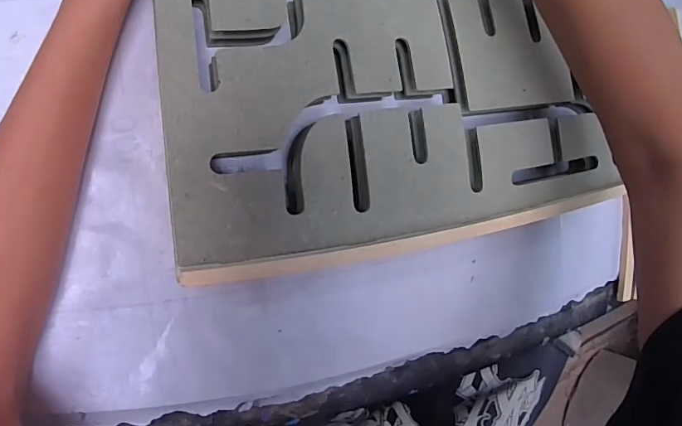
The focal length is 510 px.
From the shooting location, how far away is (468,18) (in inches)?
13.23

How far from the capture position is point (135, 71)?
0.284 metres

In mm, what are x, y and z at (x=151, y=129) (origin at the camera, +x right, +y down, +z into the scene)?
(-113, -49, 287)

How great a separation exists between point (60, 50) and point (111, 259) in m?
0.128

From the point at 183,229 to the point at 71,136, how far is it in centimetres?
7.8

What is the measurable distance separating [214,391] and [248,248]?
103 mm

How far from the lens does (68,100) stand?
22.6 cm

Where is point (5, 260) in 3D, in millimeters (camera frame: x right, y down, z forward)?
(-160, 29, 210)

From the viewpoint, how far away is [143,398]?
0.947ft

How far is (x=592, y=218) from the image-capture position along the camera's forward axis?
418mm

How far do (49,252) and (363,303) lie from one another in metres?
0.203

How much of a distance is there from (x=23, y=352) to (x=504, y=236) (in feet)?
1.105

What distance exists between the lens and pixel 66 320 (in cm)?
27.2

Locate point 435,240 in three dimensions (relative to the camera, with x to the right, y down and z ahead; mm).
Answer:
(58, 18, 310)

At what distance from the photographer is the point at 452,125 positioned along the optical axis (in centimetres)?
32.6

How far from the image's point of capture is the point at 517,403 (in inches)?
19.40

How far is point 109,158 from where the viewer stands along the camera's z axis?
281 mm
